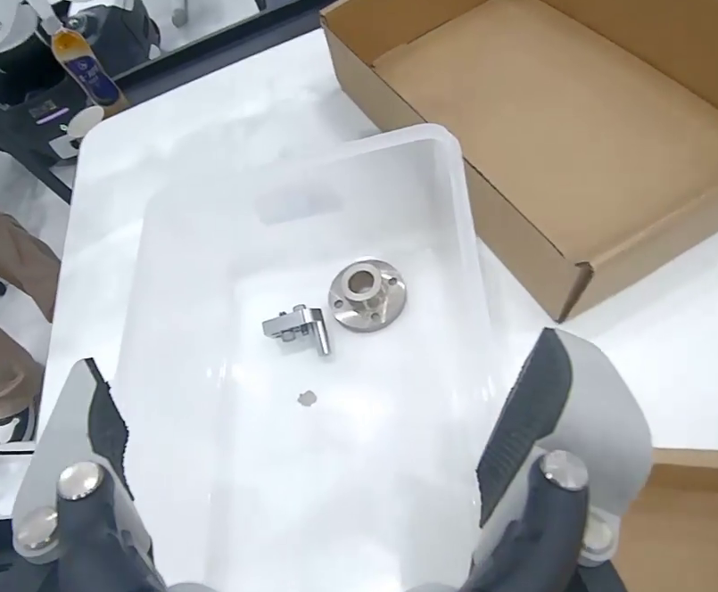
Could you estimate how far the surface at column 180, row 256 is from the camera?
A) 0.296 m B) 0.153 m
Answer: A)
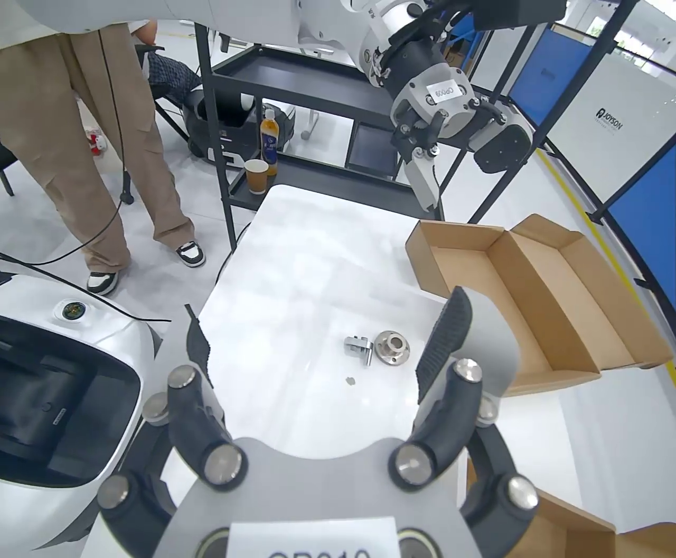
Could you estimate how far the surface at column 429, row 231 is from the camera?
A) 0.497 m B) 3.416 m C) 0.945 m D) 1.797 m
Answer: A)
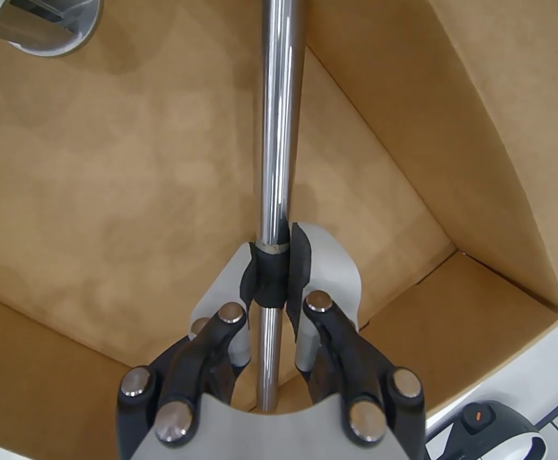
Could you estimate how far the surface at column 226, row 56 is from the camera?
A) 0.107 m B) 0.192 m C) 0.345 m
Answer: A)
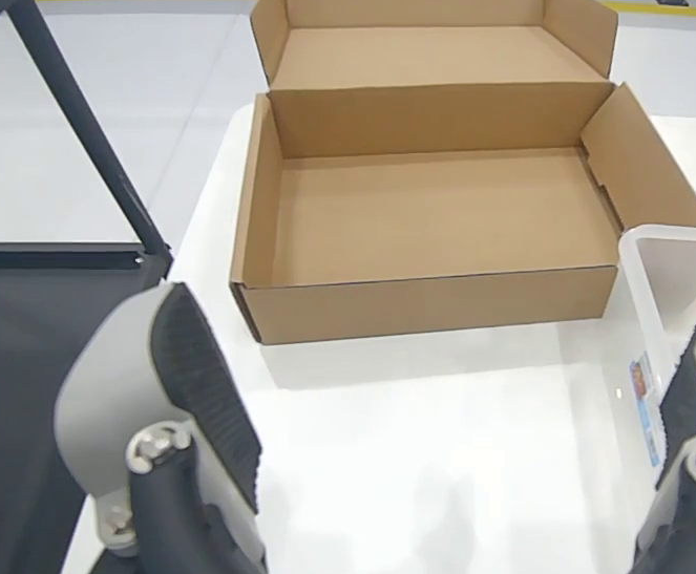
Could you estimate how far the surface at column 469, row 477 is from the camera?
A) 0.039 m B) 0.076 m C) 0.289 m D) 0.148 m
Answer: C)
